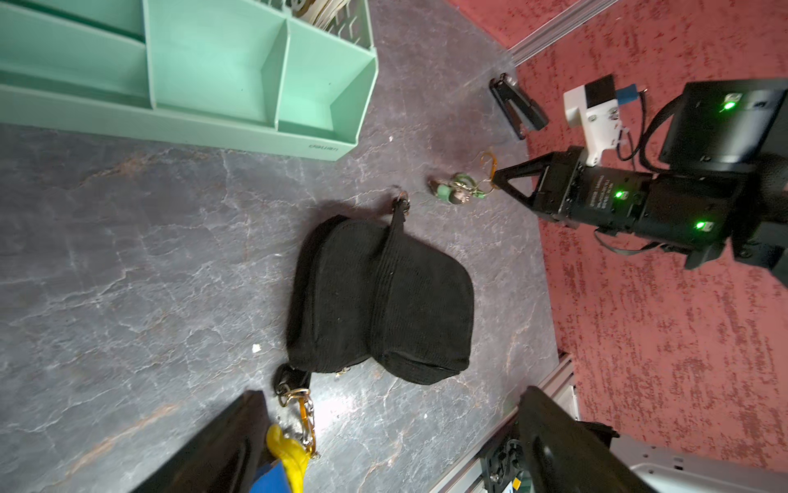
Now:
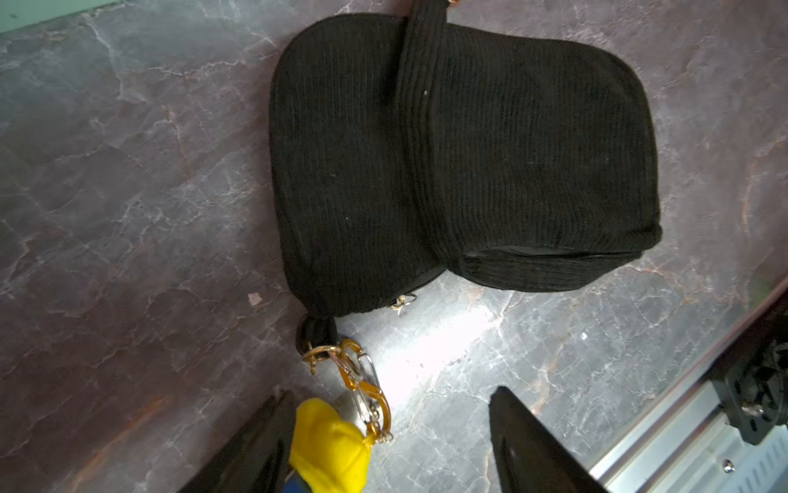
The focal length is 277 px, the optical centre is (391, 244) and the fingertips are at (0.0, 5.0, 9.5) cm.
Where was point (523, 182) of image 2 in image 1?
[416, 319]
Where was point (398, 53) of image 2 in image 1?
[382, 243]
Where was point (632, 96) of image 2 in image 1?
[468, 292]
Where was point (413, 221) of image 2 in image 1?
[362, 326]
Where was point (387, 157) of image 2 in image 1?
[361, 289]
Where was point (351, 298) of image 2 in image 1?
[328, 363]
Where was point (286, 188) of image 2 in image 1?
[317, 295]
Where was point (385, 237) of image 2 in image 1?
[348, 331]
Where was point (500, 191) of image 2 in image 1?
[405, 320]
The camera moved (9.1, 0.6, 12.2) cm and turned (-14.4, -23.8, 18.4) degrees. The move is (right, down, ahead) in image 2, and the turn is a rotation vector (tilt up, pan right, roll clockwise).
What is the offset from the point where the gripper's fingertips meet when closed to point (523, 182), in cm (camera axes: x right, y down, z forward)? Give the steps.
In image 1: (416, 319)
Lens distortion: small, but non-square pixels can throw off triangulation
Depth ≈ 17.5 cm
Right of the camera ≈ 8.3 cm
Down from the camera ≈ -3.7 cm
Offset = (right, down, depth) − fingertips = (8.3, -3.7, 17.5) − (0.0, 5.0, 9.5) = (8.3, -8.7, 8.0) cm
Between the fingers? no
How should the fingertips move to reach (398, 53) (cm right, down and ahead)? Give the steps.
In image 1: (382, 243)
Lens distortion: small, but non-square pixels can throw off triangulation
Depth ≈ 14.7 cm
Right of the camera ≈ 0.4 cm
Down from the camera ≈ -9.5 cm
Offset = (right, down, depth) − fingertips = (0.4, -9.5, 14.7) − (0.0, 5.0, 9.5) = (0.4, -14.5, 5.2) cm
Between the fingers? no
